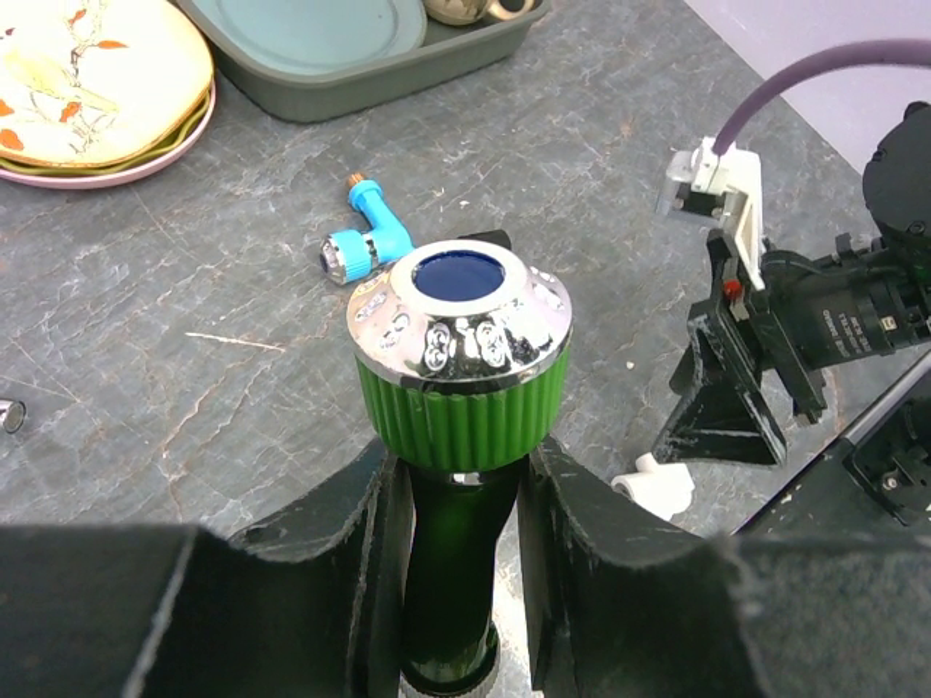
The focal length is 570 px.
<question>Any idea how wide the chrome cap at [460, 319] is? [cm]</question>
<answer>About 3.8 cm.</answer>
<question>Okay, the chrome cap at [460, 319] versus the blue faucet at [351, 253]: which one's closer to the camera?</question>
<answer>The closer one is the chrome cap.</answer>
